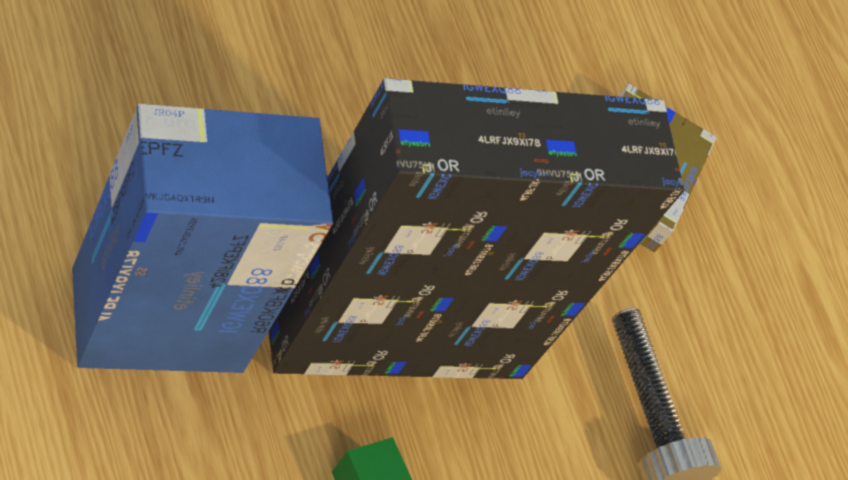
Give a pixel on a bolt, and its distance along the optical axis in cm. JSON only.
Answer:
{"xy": [661, 410], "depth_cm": 124.6}

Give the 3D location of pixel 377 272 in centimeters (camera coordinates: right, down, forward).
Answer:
(-2.6, 1.8, 110.4)

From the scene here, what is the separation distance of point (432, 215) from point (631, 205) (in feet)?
0.358

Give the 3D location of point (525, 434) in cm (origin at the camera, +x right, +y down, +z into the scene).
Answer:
(6.3, 12.0, 124.0)

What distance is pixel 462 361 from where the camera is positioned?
4.010ft

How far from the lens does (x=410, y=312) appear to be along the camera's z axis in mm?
1153

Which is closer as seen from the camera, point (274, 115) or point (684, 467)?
point (274, 115)

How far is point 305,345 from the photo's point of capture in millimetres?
1172

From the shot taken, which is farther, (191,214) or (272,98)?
(272,98)

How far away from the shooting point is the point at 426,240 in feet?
3.541

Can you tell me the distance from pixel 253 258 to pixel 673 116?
40.9 centimetres

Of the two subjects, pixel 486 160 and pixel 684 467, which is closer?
pixel 486 160

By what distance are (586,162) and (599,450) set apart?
0.262 m

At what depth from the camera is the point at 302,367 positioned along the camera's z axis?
1198 millimetres

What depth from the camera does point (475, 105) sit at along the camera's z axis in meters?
1.050

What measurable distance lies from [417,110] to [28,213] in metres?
0.289

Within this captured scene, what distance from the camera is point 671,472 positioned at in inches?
47.79

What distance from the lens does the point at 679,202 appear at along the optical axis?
4.379 feet
